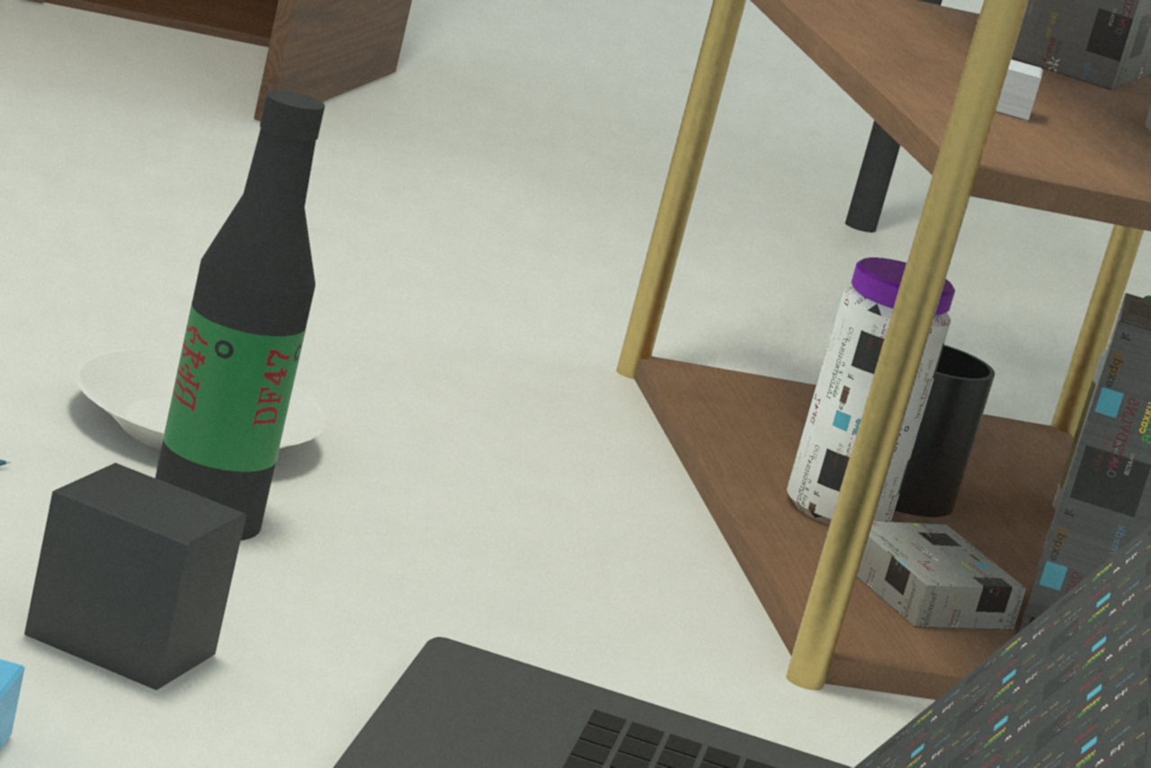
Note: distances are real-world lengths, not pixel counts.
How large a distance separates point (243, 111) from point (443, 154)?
0.17 meters

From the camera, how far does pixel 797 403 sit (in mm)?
1866

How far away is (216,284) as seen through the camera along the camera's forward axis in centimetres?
141.3

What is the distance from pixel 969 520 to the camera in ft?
5.67

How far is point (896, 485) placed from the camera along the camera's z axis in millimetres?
1657

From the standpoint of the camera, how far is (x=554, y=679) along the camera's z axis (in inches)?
53.67

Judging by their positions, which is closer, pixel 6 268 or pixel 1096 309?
pixel 6 268

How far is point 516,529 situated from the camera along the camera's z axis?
157.1 cm

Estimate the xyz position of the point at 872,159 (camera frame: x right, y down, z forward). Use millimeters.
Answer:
(255, -192, 2406)

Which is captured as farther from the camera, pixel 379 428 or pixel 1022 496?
pixel 1022 496

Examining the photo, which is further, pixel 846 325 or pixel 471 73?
pixel 471 73

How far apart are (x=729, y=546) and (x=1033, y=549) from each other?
0.21 metres

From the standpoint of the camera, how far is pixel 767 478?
1708 millimetres

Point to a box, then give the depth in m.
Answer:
(938, 578), 1.539 m

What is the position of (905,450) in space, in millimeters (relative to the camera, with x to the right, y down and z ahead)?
(194, 39, 1649)

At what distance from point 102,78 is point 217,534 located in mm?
1079

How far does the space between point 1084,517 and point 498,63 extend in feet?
4.19

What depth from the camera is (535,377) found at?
1.83m
